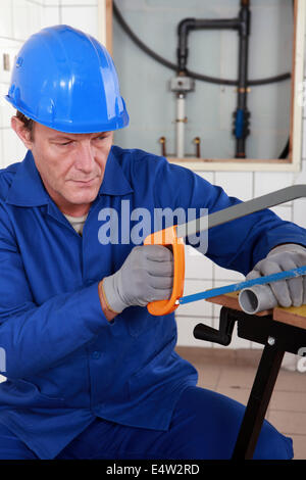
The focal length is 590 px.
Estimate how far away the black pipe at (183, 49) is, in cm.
297.1
